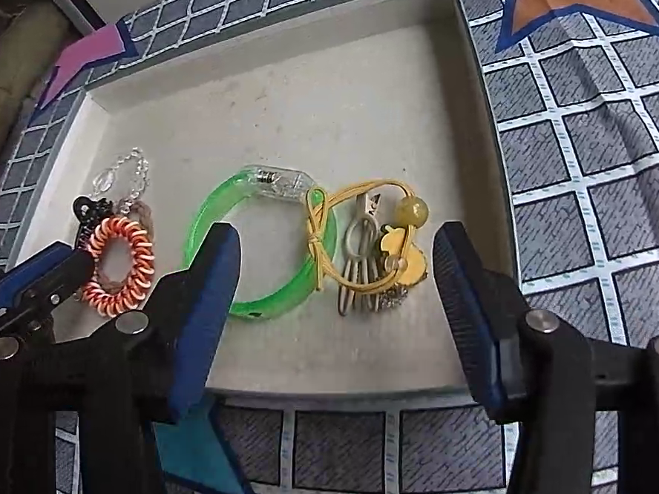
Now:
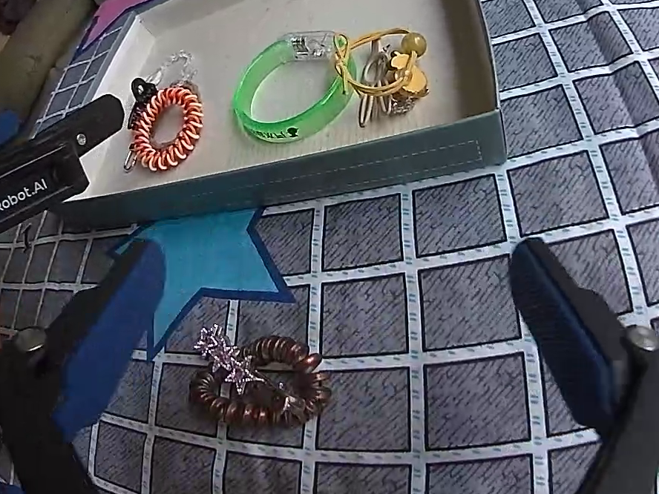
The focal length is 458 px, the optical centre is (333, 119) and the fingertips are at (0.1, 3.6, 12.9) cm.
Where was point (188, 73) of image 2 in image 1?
[139, 186]
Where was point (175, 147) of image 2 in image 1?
[124, 296]
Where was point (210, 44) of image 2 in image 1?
[168, 139]
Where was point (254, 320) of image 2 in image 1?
out of view
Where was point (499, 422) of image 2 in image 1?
out of view
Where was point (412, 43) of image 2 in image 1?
[409, 213]
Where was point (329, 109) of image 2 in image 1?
[302, 288]
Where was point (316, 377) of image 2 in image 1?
out of view
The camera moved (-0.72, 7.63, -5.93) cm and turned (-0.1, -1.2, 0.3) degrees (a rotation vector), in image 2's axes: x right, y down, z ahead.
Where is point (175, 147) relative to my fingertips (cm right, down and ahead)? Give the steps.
Same point in image 1: (124, 296)
Lens distortion: too large to triangulate
Depth: about 27.2 cm
Right of the camera: about -9.8 cm
Down from the camera: about 1.7 cm
Offset = (right, down, depth) - fingertips = (-9.8, 1.7, 27.2) - (0.1, 3.6, 12.9) = (-9.9, -1.9, 14.3) cm
Between the fingers? no
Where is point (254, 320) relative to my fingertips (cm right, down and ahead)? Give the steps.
Same point in image 1: out of view, so can't triangulate
Depth: about 19.2 cm
Right of the camera: about -3.6 cm
Down from the camera: about 9.1 cm
Offset = (right, down, depth) - fingertips = (-3.6, 9.1, 19.2) - (0.1, 3.6, 12.9) = (-3.7, 5.5, 6.3) cm
Between the fingers? no
